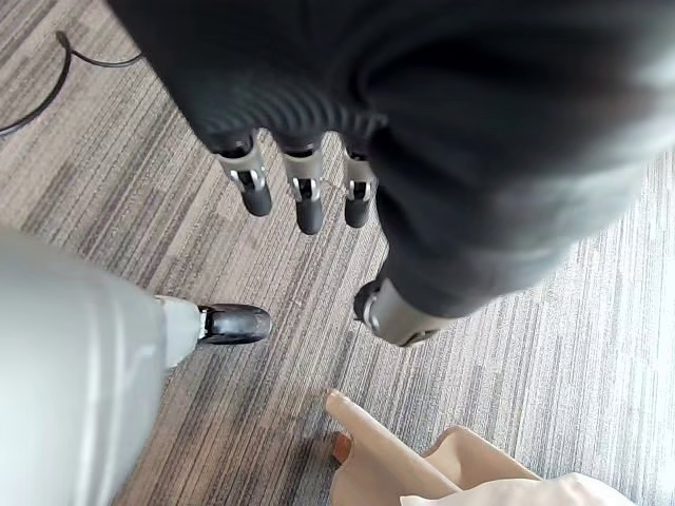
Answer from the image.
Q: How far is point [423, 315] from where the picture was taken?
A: ~8.3 centimetres
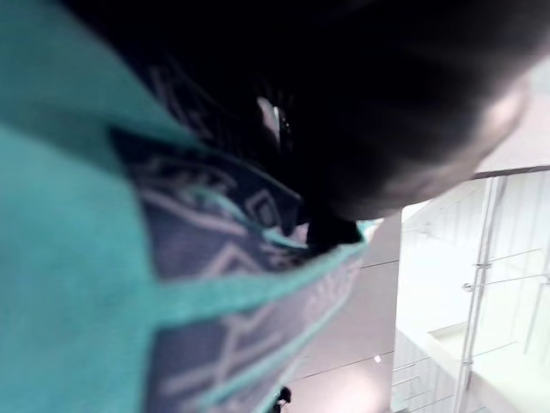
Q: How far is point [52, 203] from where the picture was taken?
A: ~4.5 centimetres
